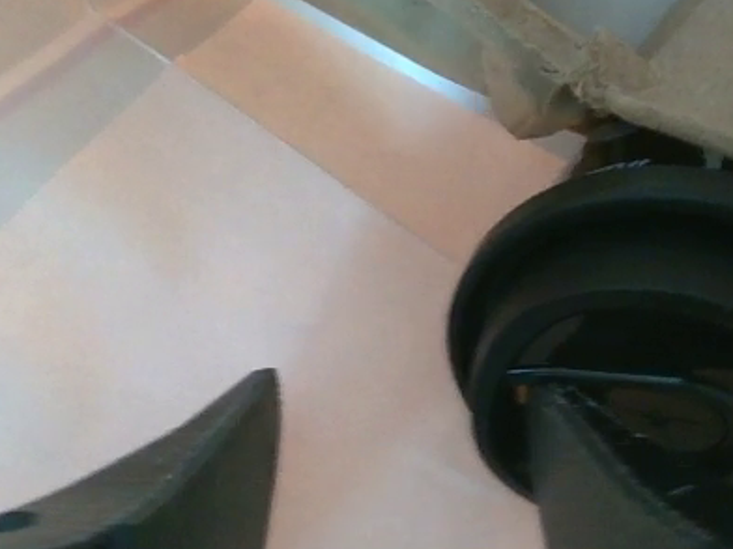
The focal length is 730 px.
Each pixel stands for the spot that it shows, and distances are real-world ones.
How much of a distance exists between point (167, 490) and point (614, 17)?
0.566 ft

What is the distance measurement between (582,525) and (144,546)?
0.060 metres

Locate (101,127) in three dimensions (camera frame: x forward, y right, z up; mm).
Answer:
(279, -98, 54)

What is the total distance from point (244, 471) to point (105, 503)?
0.033 meters

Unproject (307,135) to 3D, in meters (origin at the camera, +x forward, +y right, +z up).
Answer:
(0.252, -0.020, 0.047)

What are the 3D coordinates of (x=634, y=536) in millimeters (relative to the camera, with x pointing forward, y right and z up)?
(77, 29, -29)

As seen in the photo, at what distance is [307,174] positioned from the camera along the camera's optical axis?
261 millimetres

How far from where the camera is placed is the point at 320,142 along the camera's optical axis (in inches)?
9.92

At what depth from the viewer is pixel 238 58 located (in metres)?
0.243

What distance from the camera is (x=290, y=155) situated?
25.9cm

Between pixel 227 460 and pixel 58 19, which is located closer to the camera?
pixel 227 460

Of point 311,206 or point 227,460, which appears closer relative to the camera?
point 227,460

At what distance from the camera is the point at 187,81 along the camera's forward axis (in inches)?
10.02

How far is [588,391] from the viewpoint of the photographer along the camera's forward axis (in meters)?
0.141

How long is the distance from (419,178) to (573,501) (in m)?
0.156

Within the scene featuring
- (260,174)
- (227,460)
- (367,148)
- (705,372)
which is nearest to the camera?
(227,460)

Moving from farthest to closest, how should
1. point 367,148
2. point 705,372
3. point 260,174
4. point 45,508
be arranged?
point 260,174 > point 367,148 > point 705,372 > point 45,508

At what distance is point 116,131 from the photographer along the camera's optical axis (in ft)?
0.911

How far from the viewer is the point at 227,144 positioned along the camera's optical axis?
0.869 ft

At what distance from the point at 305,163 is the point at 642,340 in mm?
153

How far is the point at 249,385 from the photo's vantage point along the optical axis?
0.130m

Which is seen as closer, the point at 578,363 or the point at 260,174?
the point at 578,363
